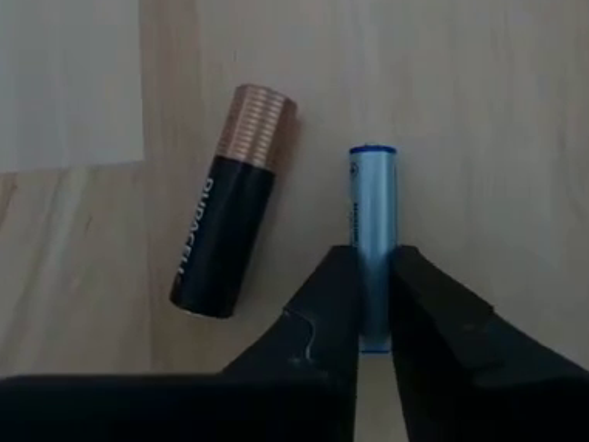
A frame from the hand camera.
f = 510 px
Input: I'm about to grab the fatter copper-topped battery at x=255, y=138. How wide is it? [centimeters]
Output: Something like 1.3 cm.
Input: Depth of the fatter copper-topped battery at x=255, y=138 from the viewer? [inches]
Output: Close to 4.0 in.
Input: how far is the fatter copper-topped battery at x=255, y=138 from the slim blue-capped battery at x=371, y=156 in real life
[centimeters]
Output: Close to 2.4 cm.
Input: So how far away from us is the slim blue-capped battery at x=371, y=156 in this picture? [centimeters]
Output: The slim blue-capped battery at x=371, y=156 sits about 10.2 cm away.
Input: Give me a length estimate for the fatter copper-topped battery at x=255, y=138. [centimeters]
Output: I make the fatter copper-topped battery at x=255, y=138 about 4.7 cm.
